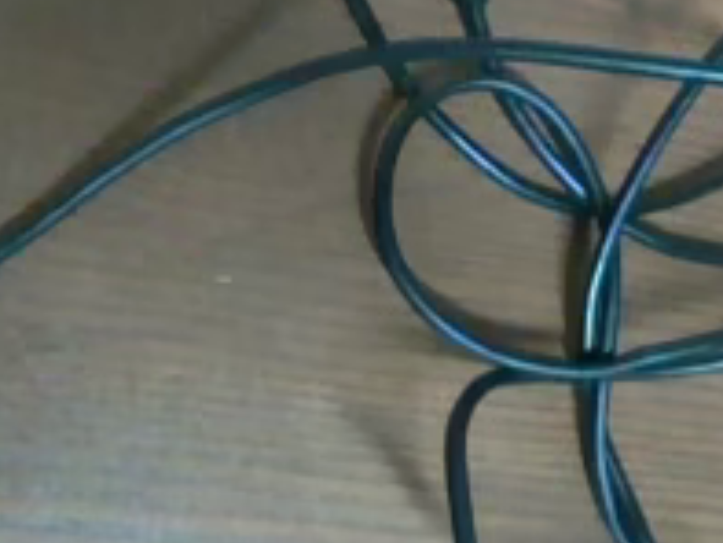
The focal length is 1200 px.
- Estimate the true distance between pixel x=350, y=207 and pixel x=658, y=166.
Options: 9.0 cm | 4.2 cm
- 9.0 cm
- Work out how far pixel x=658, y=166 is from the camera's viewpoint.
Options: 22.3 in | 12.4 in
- 12.4 in
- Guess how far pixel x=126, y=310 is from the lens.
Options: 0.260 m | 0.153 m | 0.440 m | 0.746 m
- 0.260 m
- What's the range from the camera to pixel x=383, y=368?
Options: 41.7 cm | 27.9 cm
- 27.9 cm
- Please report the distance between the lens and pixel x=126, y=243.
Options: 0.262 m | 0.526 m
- 0.262 m
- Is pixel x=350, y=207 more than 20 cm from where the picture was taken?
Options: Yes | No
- Yes
